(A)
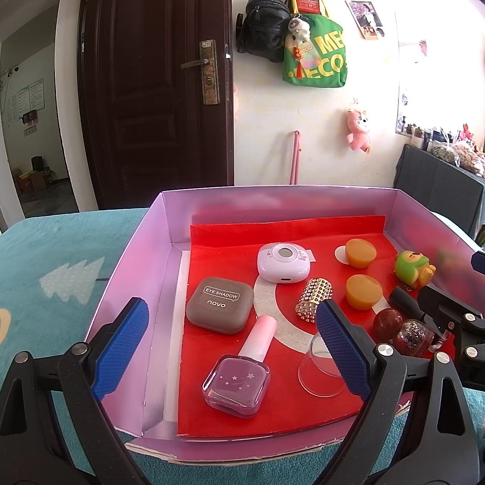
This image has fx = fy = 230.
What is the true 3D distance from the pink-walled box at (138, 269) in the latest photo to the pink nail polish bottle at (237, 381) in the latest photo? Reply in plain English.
It comes to 0.106 m.
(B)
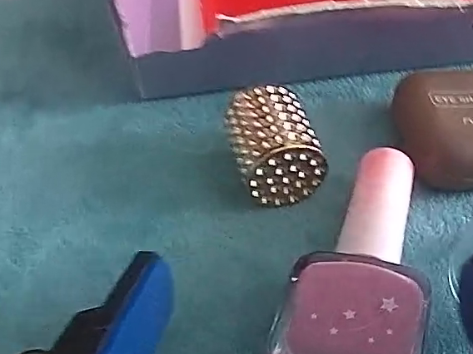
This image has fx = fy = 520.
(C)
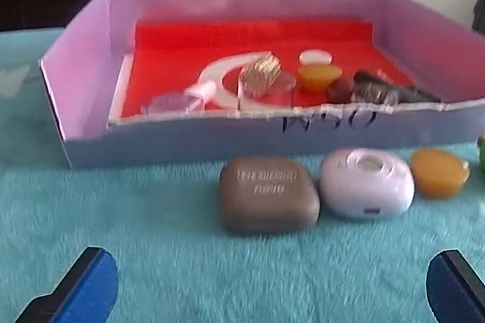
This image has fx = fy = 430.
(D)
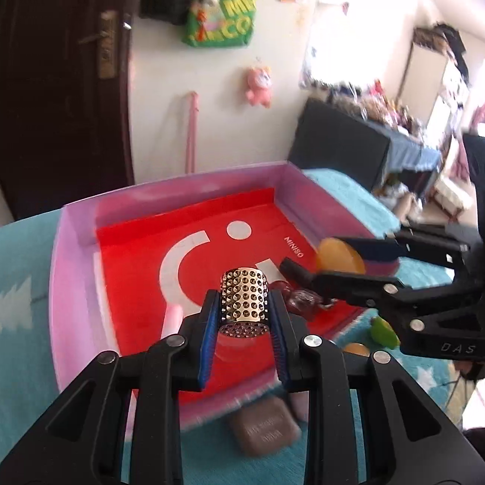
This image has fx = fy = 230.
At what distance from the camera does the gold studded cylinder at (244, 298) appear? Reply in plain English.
The depth is 0.107 m.
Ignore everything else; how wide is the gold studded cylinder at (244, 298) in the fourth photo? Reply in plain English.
roughly 0.022 m
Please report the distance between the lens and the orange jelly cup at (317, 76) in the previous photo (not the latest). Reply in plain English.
The depth is 0.342 m.
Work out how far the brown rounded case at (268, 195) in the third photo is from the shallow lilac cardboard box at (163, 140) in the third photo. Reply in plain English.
Roughly 0.068 m.
